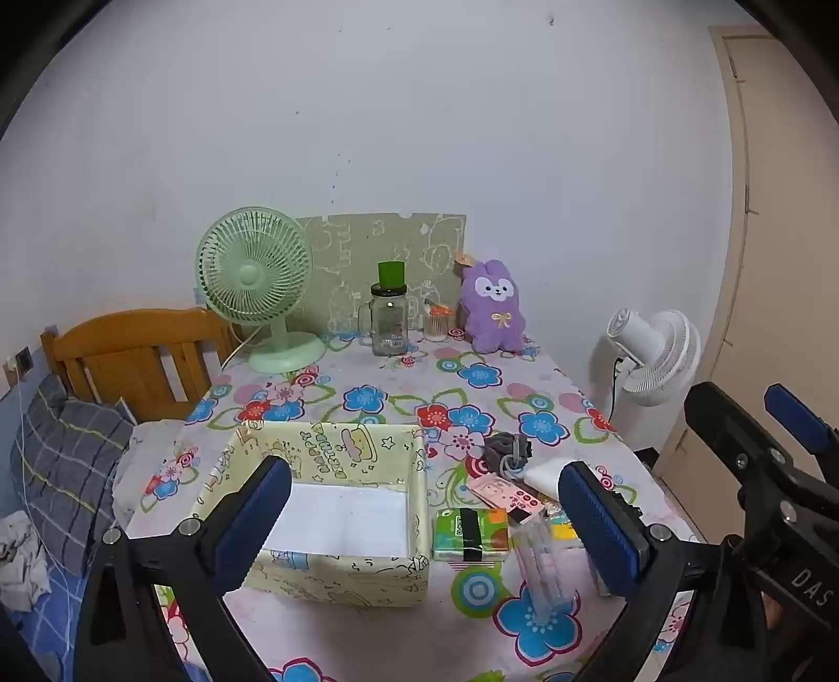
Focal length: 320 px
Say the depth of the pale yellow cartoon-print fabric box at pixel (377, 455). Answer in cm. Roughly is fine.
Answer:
Roughly 32 centimeters.
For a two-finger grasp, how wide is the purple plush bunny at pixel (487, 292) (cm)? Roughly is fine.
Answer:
Roughly 12 centimeters.
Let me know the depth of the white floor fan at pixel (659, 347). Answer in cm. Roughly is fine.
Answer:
Roughly 69 centimeters.
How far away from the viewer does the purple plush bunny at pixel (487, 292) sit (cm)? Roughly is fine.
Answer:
Roughly 68 centimeters.
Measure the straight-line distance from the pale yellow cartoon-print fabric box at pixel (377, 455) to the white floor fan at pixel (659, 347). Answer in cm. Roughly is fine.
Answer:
Roughly 79 centimeters.
